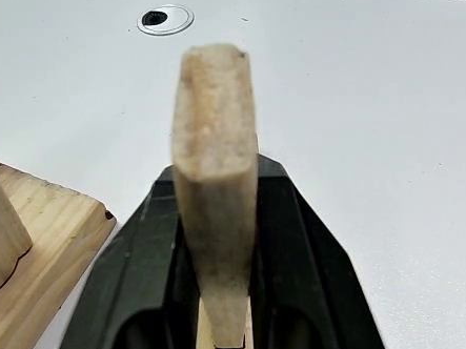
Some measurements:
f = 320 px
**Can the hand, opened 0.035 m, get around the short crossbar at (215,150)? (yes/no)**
yes

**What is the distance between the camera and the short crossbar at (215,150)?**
55 mm

